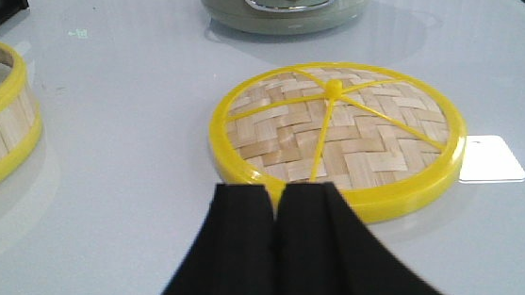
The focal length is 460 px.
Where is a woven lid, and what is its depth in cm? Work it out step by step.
Location: (366, 129)
Edge pixels: (215, 111), (460, 163)
Span in the image = √((460 - 215)² + (163 - 111)²) = 250 px
Physical span ≈ 21.2 cm
Depth = focal length × physical span / span in the image = 460 × 21.2 / 250 = 39.0 cm
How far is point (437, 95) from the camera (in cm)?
43.7
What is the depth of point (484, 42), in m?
0.581
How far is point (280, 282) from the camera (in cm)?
8.4
